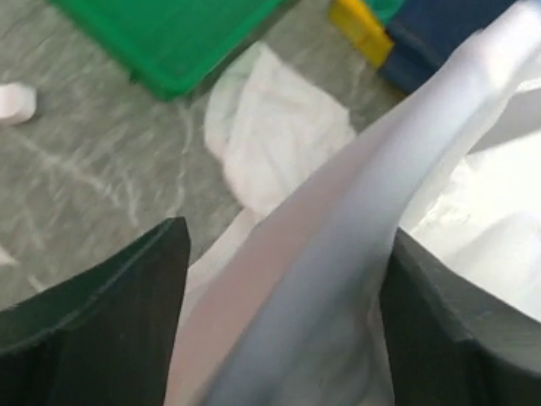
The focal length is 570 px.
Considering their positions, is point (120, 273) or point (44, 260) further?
point (44, 260)

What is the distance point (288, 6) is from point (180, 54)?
142 mm

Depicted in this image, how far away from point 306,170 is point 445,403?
498 millimetres

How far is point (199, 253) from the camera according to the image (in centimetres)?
52.1

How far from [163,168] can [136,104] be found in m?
0.066

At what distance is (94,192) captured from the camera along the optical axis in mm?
504

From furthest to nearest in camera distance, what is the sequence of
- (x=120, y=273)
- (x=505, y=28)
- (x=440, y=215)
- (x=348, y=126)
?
(x=348, y=126), (x=440, y=215), (x=505, y=28), (x=120, y=273)

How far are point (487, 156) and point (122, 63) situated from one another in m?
0.420

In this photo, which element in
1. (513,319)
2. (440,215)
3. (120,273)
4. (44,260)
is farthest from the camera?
(44,260)

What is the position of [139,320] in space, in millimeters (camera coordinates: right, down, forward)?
(-25, 22, 111)

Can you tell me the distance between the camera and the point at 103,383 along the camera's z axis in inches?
3.67

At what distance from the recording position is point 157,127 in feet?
1.758

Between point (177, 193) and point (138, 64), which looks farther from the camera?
point (177, 193)

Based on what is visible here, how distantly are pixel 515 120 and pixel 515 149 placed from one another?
14 mm

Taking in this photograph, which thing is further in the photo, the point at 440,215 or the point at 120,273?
the point at 440,215

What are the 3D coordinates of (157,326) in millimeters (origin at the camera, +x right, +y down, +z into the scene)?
(-24, 26, 123)

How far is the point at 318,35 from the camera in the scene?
0.620 meters

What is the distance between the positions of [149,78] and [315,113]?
0.181 meters

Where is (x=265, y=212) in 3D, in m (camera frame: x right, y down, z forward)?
(-0.004, 0.009, 0.549)

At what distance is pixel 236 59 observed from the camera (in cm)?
58.0

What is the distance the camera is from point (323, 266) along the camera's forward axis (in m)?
0.117

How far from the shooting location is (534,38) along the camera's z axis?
0.127 metres

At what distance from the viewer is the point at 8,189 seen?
1.582ft
